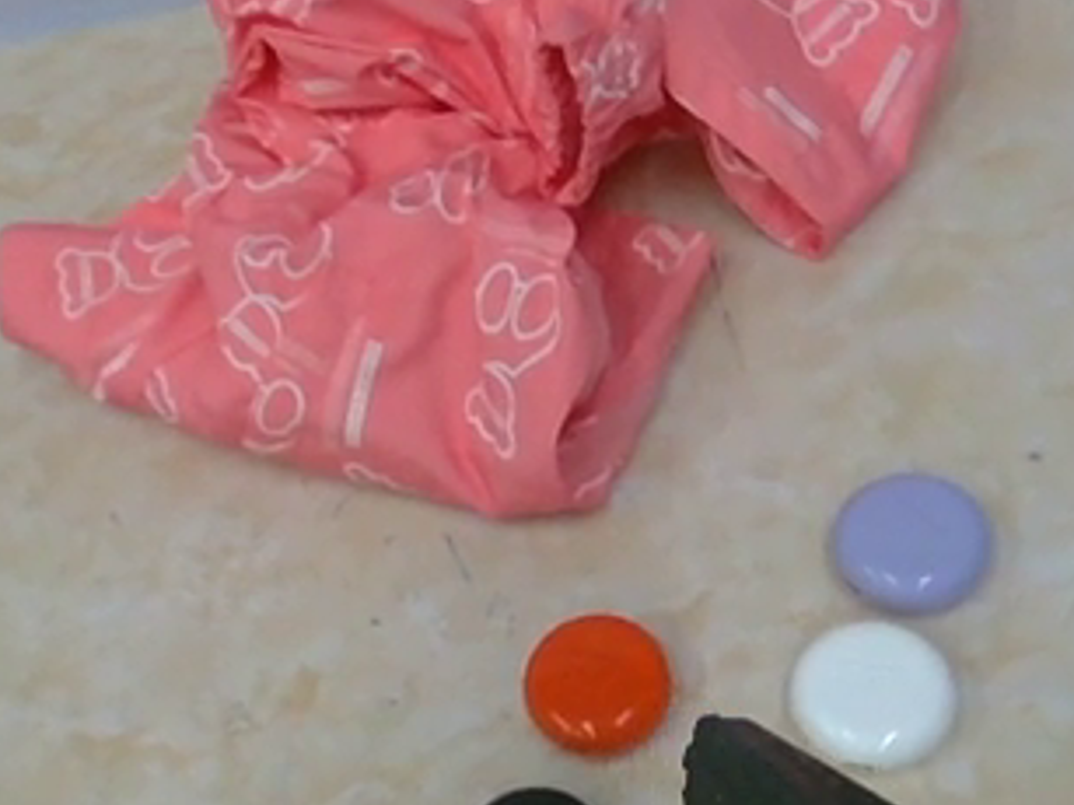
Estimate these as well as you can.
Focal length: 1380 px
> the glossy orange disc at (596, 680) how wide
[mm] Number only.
47
